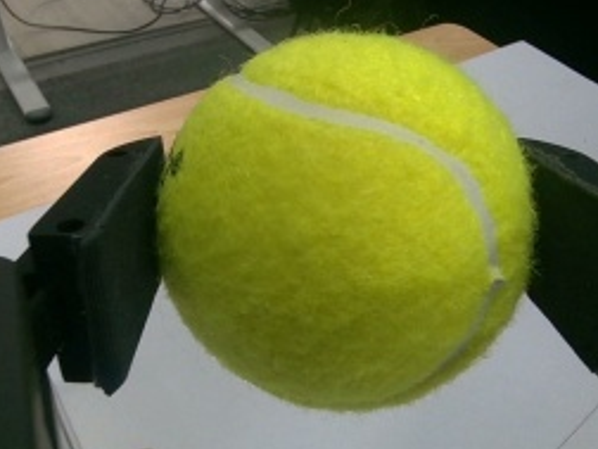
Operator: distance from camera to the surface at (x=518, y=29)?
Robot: 126.9 cm
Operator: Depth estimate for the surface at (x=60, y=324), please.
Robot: 7.7 cm
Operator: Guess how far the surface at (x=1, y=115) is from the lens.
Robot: 146.2 cm
